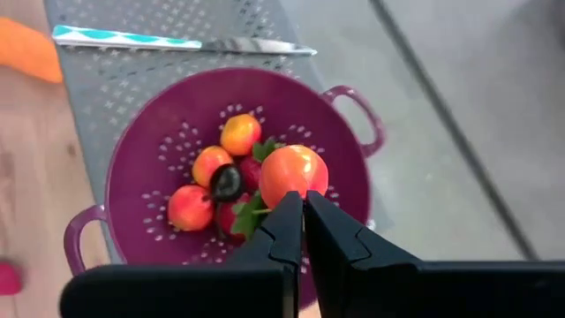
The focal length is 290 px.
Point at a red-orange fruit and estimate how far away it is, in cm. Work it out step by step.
Pixel: (292, 174)
Endpoints: (258, 183), (325, 164)
Apparent size = sqrt((325 - 258)^2 + (183 - 164)^2) = 70 px
True size: about 3.2 cm
Depth = focal length * true size / apparent size = 290 * 3.2 / 70 = 13.3 cm
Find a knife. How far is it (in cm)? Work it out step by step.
Pixel: (177, 41)
Endpoints: (52, 34), (316, 51)
Apparent size = sqrt((316 - 52)^2 + (51 - 34)^2) = 265 px
True size: about 23.1 cm
Depth = focal length * true size / apparent size = 290 * 23.1 / 265 = 25.3 cm
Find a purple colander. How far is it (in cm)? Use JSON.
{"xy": [159, 133], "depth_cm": 18.8}
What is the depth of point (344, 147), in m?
0.192
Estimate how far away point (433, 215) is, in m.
1.332
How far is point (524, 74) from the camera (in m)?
1.712
